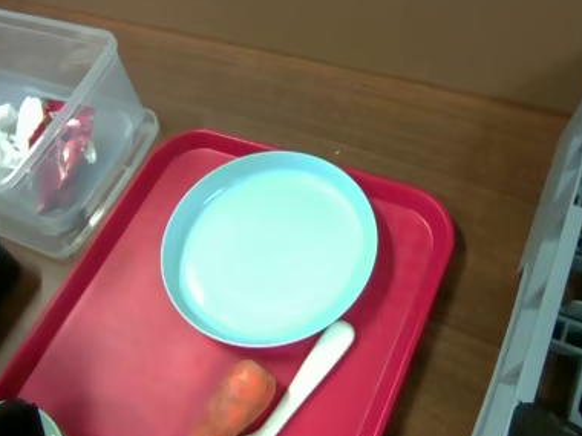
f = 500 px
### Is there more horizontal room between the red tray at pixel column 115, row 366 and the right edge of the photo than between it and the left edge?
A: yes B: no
A

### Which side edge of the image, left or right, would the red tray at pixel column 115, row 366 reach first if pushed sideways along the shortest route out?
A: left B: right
A

